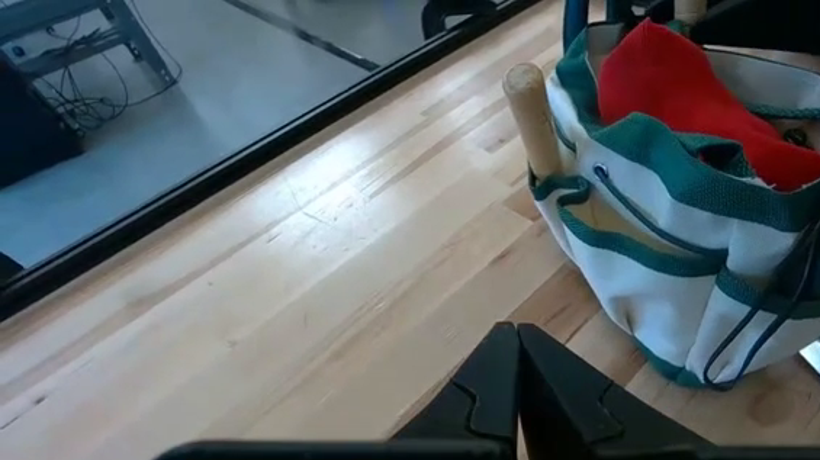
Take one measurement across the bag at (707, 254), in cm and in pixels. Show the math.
Actual size ≈ 17.7 cm
Edge pixels: (685, 383), (743, 56)
Size in pixels = √((743 − 685)² + (383 − 56)²) = 332 px
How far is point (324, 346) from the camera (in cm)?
33.3
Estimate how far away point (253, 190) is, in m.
0.462
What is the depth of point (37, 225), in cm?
198.1
